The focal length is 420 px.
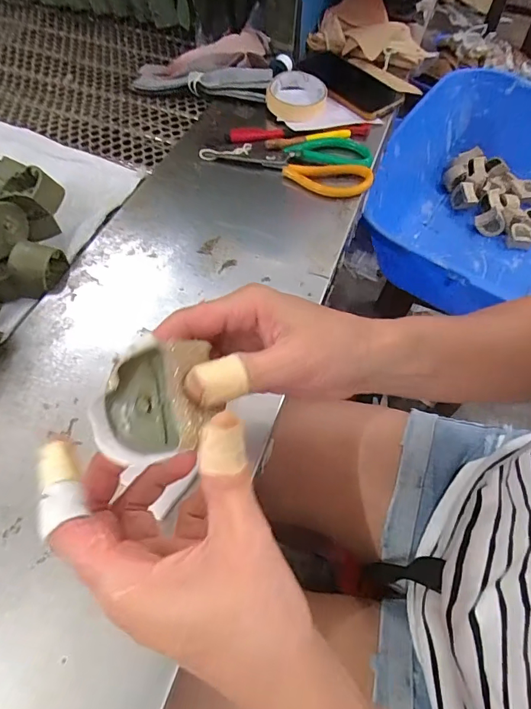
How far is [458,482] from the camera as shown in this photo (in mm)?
390

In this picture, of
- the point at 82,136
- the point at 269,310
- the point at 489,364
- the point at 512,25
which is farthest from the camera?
the point at 512,25

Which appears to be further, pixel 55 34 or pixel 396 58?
pixel 55 34

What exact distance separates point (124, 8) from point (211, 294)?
53.8 centimetres

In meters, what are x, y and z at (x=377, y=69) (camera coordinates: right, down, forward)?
(0.167, -0.422, 0.588)

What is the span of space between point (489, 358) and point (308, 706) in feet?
0.70

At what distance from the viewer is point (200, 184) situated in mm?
482

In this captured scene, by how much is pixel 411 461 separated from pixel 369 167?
333mm

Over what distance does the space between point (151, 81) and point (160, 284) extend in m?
0.39

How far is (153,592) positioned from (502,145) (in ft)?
3.24

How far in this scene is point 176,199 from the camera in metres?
0.47

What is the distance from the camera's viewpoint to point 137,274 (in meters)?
0.41

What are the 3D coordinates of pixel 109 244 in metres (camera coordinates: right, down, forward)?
(-0.153, -0.109, 0.428)

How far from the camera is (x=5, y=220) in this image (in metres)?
0.39

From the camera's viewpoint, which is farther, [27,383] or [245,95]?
[245,95]

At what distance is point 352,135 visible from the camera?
20.66 inches

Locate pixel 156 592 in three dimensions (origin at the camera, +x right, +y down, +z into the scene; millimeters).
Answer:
(-40, 89, 172)

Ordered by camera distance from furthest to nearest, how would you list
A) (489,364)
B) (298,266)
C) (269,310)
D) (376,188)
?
(376,188)
(298,266)
(489,364)
(269,310)

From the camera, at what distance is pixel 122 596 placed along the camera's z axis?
173 mm

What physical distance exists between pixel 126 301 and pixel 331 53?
499 mm

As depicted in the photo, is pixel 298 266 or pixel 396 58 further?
pixel 396 58

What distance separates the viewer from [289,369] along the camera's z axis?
0.20 meters

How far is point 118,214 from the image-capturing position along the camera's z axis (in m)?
0.45
